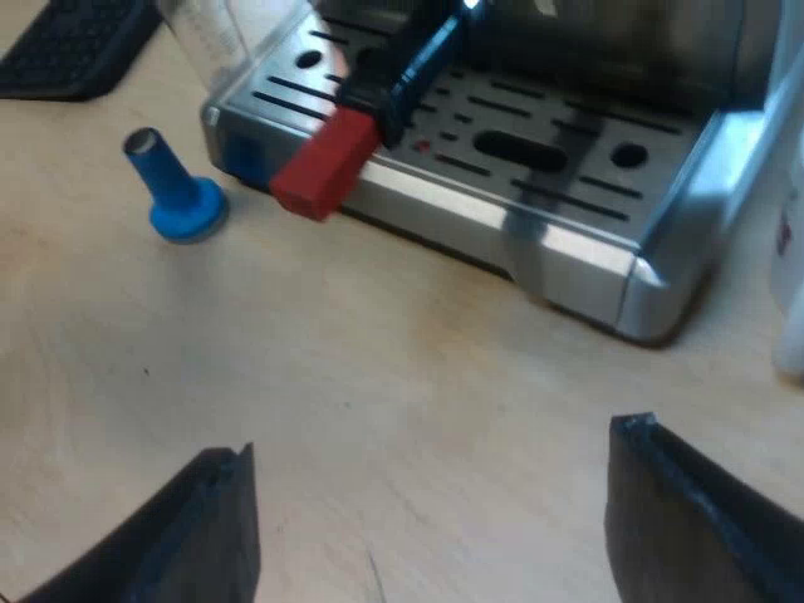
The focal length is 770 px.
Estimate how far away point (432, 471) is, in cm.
39.3
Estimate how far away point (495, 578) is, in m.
0.358
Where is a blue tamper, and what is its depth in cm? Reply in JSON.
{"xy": [176, 189], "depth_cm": 49.3}
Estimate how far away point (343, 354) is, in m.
0.442
